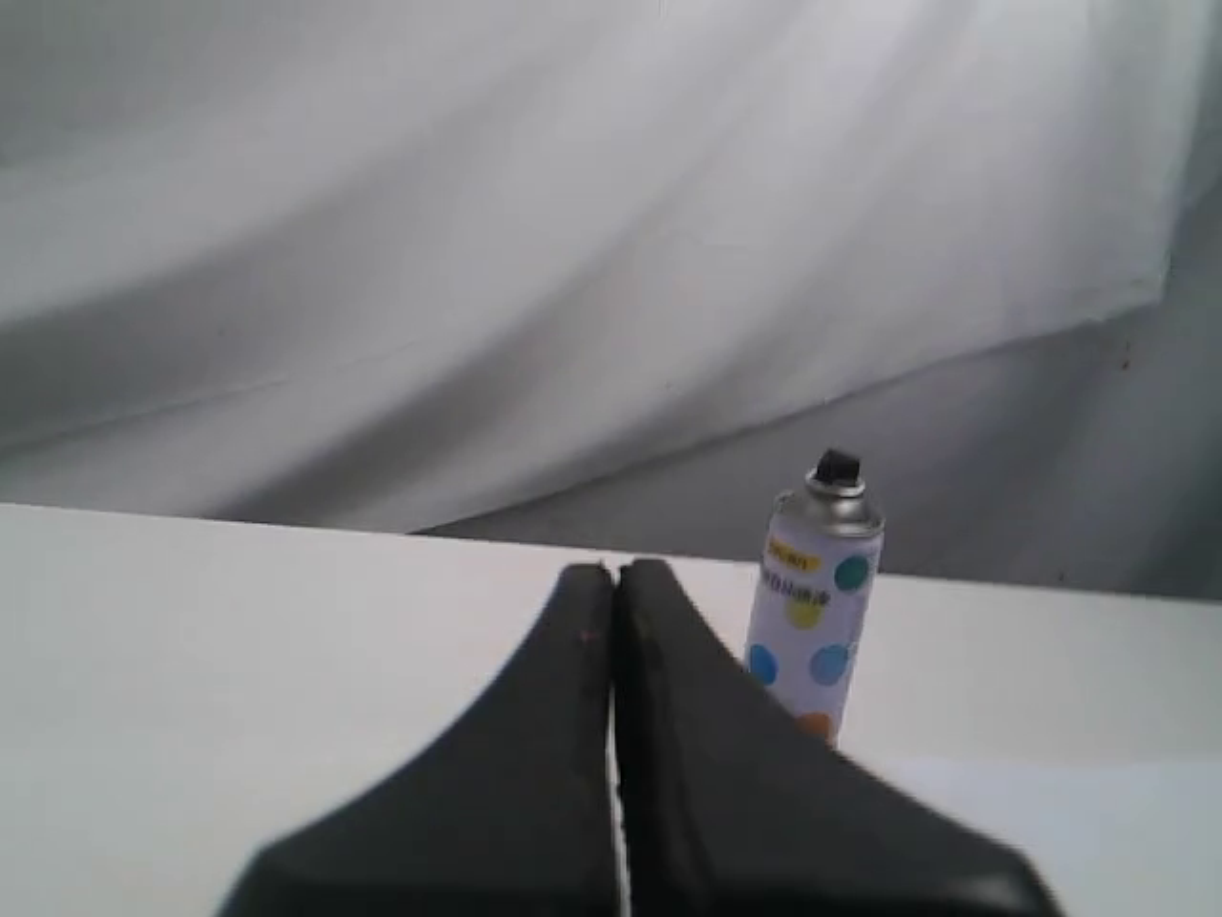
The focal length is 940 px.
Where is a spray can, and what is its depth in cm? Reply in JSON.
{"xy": [820, 612], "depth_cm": 48.9}
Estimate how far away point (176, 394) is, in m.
0.913
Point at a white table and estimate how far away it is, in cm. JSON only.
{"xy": [231, 652], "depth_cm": 54.2}
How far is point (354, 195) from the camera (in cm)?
88.1
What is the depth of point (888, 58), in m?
0.922
